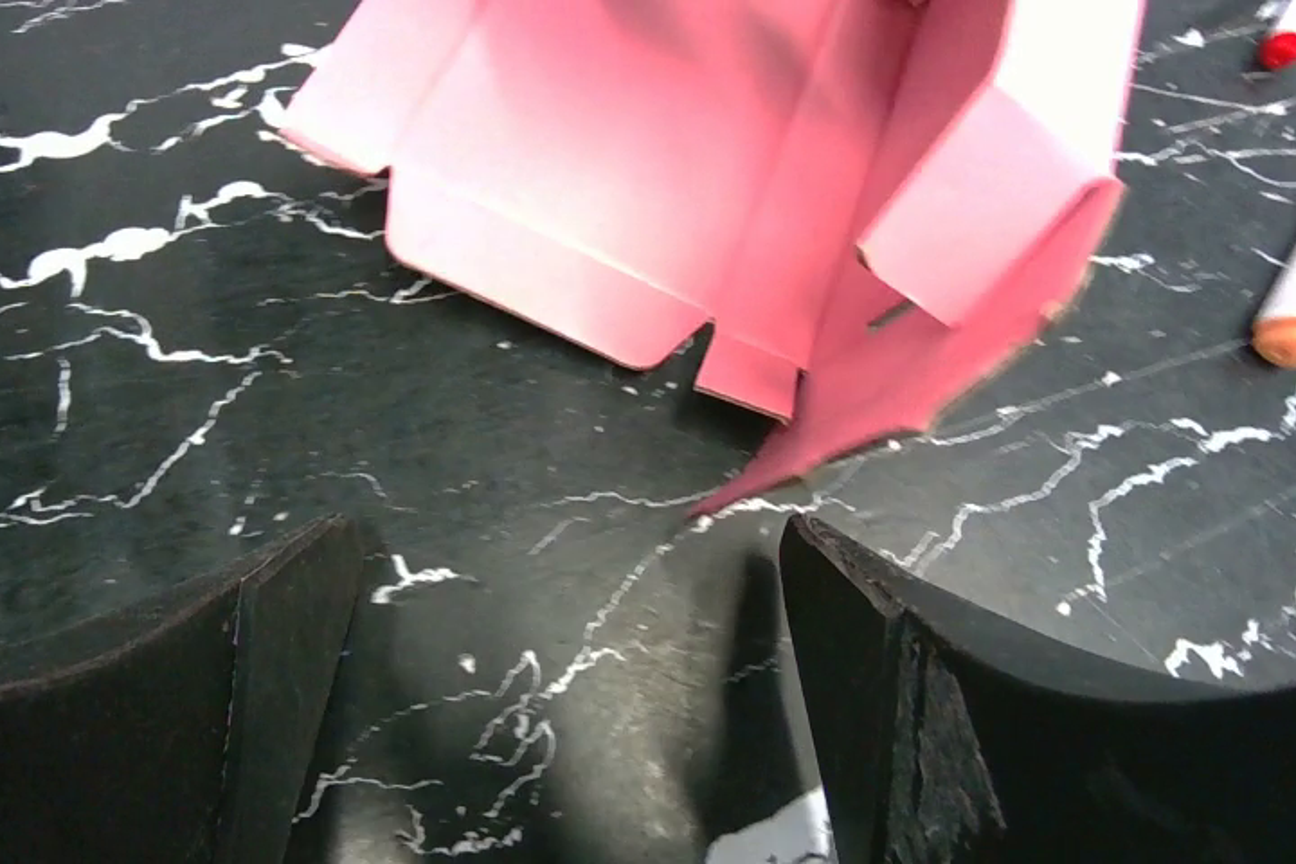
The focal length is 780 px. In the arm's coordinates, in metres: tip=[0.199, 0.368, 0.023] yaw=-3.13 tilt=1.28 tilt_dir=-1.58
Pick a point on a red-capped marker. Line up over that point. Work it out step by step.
Red-capped marker: at (1286, 44)
Going straight down, the gripper lands at: (563, 545)
Offset right in the image ≈ 0.202 m
Offset up in the image ≈ 0.144 m
Image right, in the arm's axes = (cos(yaw), sin(yaw)) = (cos(-3.13), sin(-3.13)) = (-1.000, -0.012)
Image up, in the arm's axes = (-sin(yaw), cos(yaw)) = (0.012, -1.000)
Move = offset right × image right + offset up × image up = 0.202 × (-1.000, -0.012) + 0.144 × (0.012, -1.000) = (-0.200, -0.146) m
New position = tip + move = (0.199, 0.368) + (-0.200, -0.146) = (-0.001, 0.222) m
Distance to move = √((-0.200)² + (-0.146)²) = 0.248 m
Lined up before the move (within 0.02 m)? 0.248 ≥ 0.02, so no
